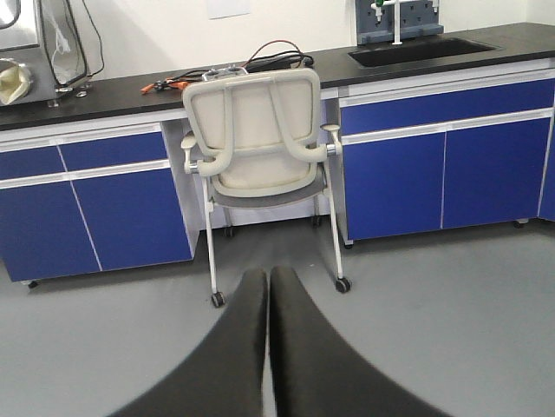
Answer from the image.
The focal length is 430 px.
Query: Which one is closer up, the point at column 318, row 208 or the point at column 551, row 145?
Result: The point at column 551, row 145
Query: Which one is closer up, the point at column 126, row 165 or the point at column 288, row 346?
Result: The point at column 288, row 346
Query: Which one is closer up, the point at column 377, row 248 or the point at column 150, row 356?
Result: The point at column 150, row 356
